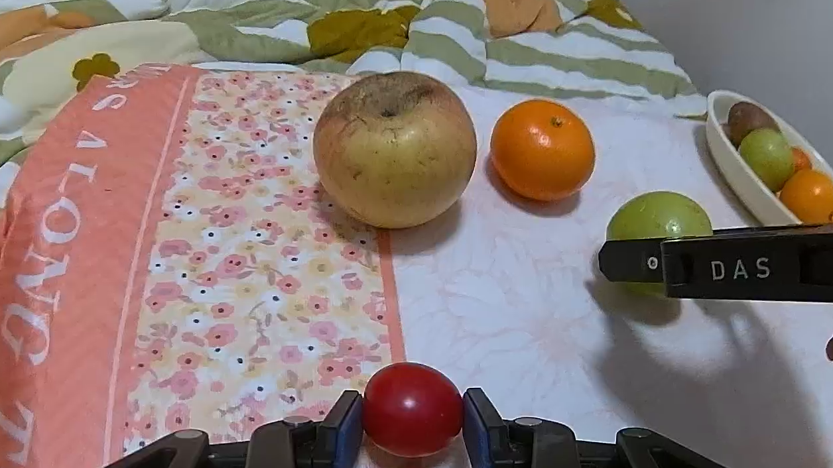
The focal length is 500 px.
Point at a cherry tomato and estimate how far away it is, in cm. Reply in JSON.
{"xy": [412, 407], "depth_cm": 14.2}
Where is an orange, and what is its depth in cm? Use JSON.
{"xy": [541, 144], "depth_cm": 23.4}
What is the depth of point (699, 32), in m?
0.950
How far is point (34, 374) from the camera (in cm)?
15.2
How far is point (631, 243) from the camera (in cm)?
18.8
